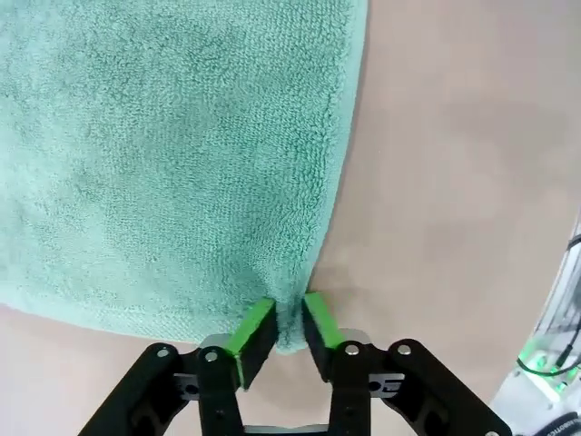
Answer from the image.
How do pixel (328, 68) and pixel (241, 394) compare, which is closer to the camera? Answer in a sentence.
The closer one is pixel (328, 68).
How do pixel (506, 351) and pixel (332, 55) compare, which is closer to the camera? Answer in a sentence.
The closer one is pixel (332, 55).
How do pixel (133, 132) and pixel (443, 247) compare, which is closer to the camera? Answer in a sentence.
The closer one is pixel (133, 132).
Calculate the distance from pixel (443, 247) to pixel (133, 132). Round it. Tell me briefly.
Around 6in, point to point.
I want to know how far pixel (328, 68) is from pixel (241, 394). Round it. Tell me briefly.
approx 7in
